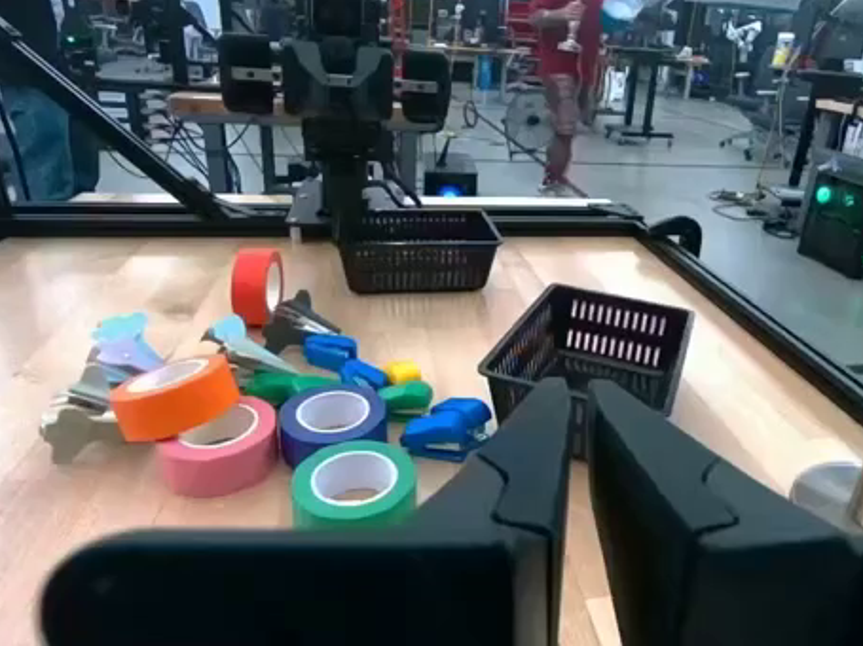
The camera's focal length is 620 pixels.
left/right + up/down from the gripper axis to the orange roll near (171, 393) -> The alignment correction needed for the orange roll near (171, 393) in the tool frame is 19.6 centimetres left and 10.0 centimetres down.
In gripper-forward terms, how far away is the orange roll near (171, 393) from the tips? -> Roughly 18.7 centimetres ahead of the tips.
